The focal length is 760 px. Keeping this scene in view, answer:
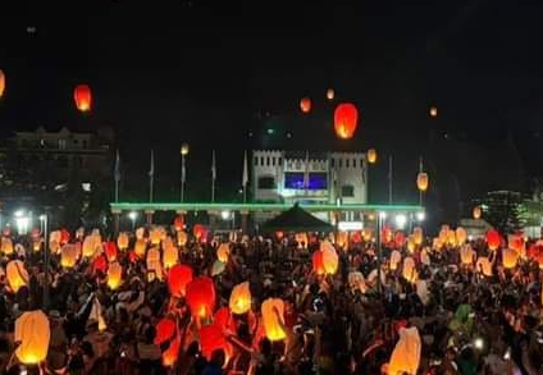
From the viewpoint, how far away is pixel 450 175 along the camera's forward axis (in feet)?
197

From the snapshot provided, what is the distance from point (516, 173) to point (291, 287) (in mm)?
50541

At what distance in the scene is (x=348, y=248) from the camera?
2557cm

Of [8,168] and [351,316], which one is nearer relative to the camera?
[351,316]

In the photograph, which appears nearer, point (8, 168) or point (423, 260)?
point (423, 260)

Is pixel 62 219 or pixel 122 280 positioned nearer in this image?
pixel 122 280

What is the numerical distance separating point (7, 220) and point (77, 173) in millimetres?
5524

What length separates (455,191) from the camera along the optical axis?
5745cm

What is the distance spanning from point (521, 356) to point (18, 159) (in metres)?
41.7

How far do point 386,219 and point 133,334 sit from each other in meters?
36.4

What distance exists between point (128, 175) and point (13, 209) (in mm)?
11465

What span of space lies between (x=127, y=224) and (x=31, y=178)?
6046 mm

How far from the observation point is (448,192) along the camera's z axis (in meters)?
58.6

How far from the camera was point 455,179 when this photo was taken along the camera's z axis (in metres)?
58.4

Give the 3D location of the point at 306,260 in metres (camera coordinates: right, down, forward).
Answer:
(1.06, 2.18, 22.73)

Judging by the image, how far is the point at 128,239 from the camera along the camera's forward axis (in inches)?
1005

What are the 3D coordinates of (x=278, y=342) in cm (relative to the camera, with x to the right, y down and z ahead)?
(10, 191, 947)

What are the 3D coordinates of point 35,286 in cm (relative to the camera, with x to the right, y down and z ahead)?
(-495, 206, 1653)

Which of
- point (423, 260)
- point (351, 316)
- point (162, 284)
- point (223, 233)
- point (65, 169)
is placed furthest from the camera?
point (65, 169)

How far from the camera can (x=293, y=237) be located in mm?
31325

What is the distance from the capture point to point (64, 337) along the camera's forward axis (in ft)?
32.7

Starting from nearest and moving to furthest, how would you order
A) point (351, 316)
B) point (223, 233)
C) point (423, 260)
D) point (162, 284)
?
point (351, 316) → point (162, 284) → point (423, 260) → point (223, 233)

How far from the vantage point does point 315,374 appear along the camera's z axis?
7522mm
